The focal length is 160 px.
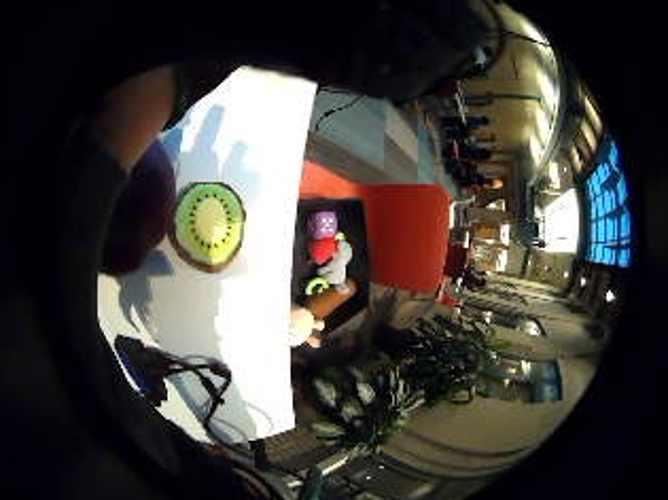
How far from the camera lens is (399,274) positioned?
52.3 cm

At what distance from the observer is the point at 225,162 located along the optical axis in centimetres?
10.4

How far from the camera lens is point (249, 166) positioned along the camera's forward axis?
0.385ft

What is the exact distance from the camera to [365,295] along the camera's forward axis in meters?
0.561

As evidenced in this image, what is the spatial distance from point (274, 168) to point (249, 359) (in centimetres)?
20.8

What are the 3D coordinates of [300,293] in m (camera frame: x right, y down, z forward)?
(-0.107, 0.138, 0.496)

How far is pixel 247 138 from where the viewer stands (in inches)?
4.28

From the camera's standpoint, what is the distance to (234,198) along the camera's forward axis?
9.4 cm

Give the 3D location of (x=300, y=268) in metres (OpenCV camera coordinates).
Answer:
(-0.103, 0.055, 0.482)

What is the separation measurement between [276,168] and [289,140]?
3.2 centimetres

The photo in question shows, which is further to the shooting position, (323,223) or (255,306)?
(323,223)

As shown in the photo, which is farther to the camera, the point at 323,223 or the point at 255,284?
the point at 323,223

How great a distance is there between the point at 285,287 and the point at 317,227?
290 mm

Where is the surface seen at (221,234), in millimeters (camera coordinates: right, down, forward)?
(-72, -9, 90)

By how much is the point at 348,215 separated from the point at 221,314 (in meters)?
0.434

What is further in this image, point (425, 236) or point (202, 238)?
point (425, 236)

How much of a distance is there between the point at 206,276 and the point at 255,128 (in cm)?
13.7

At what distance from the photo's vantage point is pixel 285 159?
136 mm

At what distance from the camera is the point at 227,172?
108 millimetres

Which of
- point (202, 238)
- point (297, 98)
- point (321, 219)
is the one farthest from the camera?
point (321, 219)

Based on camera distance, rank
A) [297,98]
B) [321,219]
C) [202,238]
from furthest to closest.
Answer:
[321,219]
[297,98]
[202,238]

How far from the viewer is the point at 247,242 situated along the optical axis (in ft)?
0.431

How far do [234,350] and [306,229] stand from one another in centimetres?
37.2
